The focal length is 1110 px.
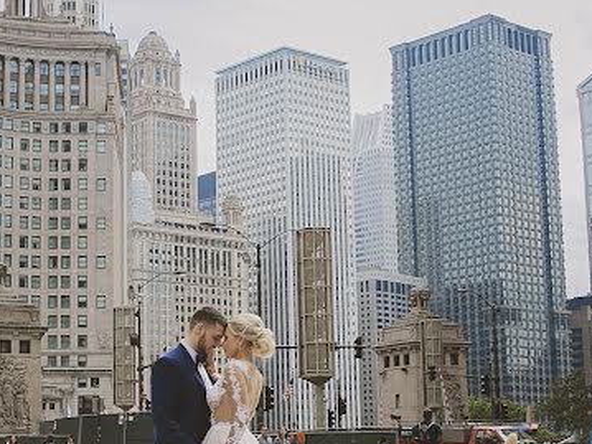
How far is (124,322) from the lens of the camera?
55203 mm

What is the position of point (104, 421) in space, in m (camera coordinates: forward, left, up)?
(44.21, 7.63, -7.97)

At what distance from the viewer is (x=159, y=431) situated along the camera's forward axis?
7.74m

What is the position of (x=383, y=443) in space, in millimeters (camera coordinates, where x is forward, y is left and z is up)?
(31165, -2470, -6256)

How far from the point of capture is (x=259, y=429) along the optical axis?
44200 mm

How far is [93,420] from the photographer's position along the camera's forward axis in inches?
1781

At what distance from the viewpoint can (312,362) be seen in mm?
32884

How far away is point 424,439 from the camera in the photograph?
3204cm

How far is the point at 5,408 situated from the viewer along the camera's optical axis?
74.3 meters

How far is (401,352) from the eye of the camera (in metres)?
74.8

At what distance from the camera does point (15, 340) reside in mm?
76113

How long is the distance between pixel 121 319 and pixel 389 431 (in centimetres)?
2325

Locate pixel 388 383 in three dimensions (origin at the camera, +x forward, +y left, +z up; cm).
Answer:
(7693, -643, -1128)
